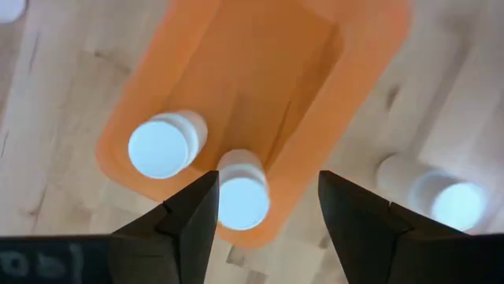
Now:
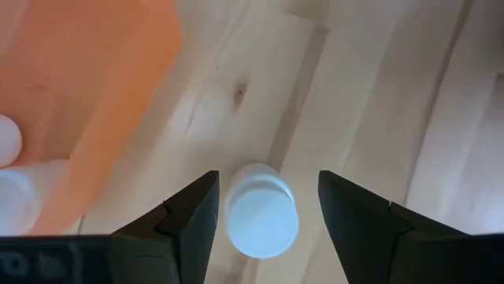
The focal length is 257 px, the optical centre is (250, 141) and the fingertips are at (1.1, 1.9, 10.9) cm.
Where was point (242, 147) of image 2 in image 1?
[388, 142]
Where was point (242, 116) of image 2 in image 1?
[392, 116]
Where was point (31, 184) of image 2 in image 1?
[264, 176]
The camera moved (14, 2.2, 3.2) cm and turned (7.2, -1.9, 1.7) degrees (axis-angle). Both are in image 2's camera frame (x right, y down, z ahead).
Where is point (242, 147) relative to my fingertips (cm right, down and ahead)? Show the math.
In image 1: (388, 142)
Lens distortion: small
With the camera's turn undone = (388, 142) rotated by (-7.2, 1.9, -1.7) degrees = (401, 170)
Shift in x = 401 − 242 = 159 px
Pixels from centre = 401 − 250 = 151 px
Depth = (focal length × move right − pixels from centre × move ahead) / shift = (257 × 14 − 151 × 3.2) / 159 = (3598 − 483.2) / 159 = 3114.8 / 159 = 19.6 cm
Right of the camera = (x − centre x) × depth / focal length = (242 − 250) × 19.6 / 257 = -0.6 cm
Down from the camera = (y − centre y) × depth / focal length = (147 − 141) × 19.6 / 257 = 0.5 cm
Offset = (right, down, depth) − fingertips = (-0.6, 0.5, 19.6) − (1.1, 1.9, 10.9) = (-1.7, -1.4, 8.7) cm
Between the fingers? no
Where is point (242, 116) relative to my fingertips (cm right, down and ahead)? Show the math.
In image 1: (392, 116)
Lens distortion: small
With the camera's turn undone = (392, 116) rotated by (-7.2, 1.9, -1.7) degrees = (402, 144)
Shift in x = 402 − 242 = 160 px
Pixels from centre = 402 − 250 = 152 px
Depth = (focal length × move right − pixels from centre × move ahead) / shift = (257 × 14 − 152 × 3.2) / 160 = (3598 − 486.4) / 160 = 3111.6 / 160 = 19.4 cm
Right of the camera = (x − centre x) × depth / focal length = (242 − 250) × 19.4 / 257 = -0.6 cm
Down from the camera = (y − centre y) × depth / focal length = (116 − 141) × 19.4 / 257 = -1.9 cm
Offset = (right, down, depth) − fingertips = (-0.6, -1.9, 19.4) − (1.1, 1.9, 10.9) = (-1.7, -3.8, 8.5) cm
Between the fingers? no
